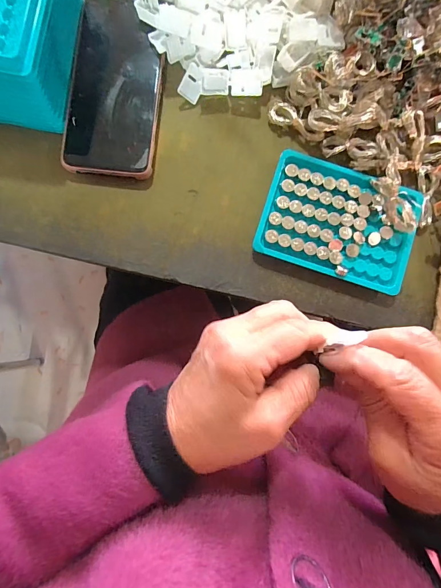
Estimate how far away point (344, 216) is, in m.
0.290
